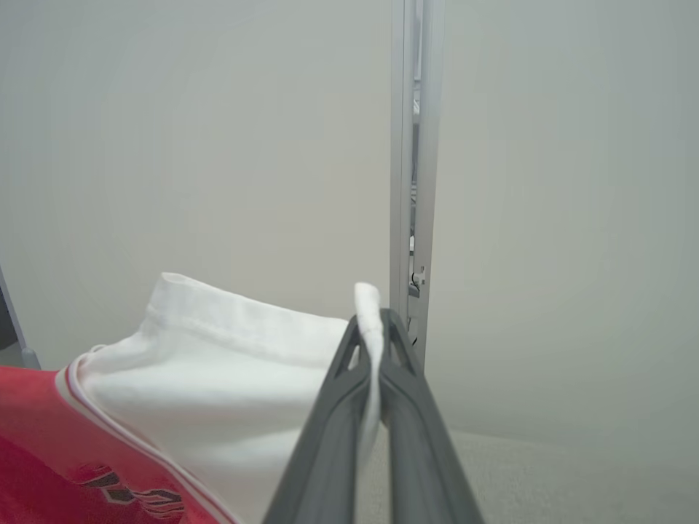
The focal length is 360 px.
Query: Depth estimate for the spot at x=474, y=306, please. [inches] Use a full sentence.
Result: The spot at x=474, y=306 is at a depth of 25.4 inches.
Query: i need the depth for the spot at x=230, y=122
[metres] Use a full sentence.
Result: Seen from the camera, the spot at x=230, y=122 lies at a depth of 0.663 metres.
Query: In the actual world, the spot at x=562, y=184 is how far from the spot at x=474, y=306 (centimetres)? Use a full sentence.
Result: The segment joining the spot at x=562, y=184 and the spot at x=474, y=306 has a length of 25.1 centimetres.
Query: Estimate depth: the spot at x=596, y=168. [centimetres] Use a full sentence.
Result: The camera is separated from the spot at x=596, y=168 by 52.8 centimetres.
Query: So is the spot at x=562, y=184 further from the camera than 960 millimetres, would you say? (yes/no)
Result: no
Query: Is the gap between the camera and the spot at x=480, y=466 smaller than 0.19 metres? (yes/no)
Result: no
